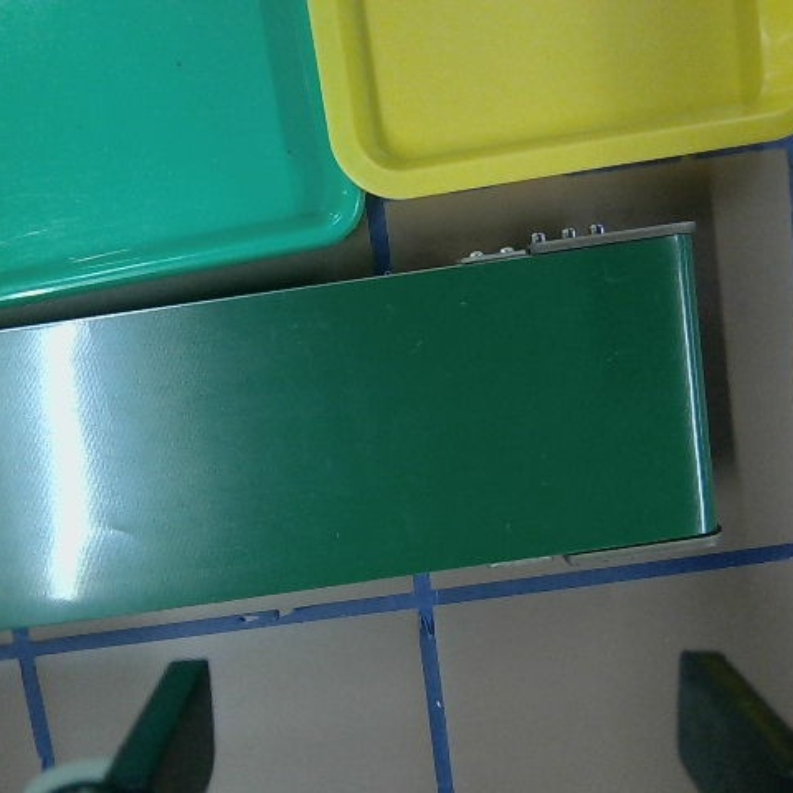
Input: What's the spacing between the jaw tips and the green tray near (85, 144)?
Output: approx. 37.1 cm
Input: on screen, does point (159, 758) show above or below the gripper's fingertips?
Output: below
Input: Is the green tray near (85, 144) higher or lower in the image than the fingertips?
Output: higher
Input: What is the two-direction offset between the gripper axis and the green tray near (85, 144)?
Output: left by 17.7 cm, up by 16.6 cm
